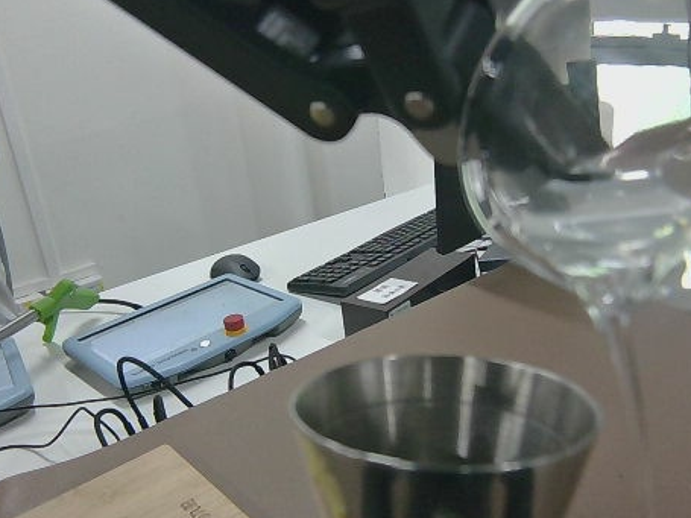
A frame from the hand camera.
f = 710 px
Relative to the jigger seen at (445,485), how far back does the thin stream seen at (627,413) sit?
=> ~49.0 cm.
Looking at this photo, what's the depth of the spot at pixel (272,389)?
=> ~68.6 cm.
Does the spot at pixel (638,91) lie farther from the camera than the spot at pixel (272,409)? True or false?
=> False.
